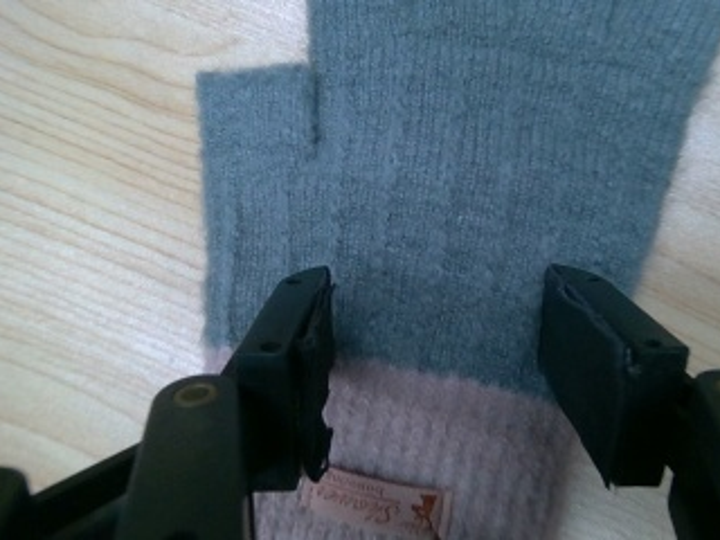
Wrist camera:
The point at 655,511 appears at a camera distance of 11 centimeters.
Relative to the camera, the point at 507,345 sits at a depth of 9 centimeters.
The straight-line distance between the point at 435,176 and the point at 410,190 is 1 centimeter.
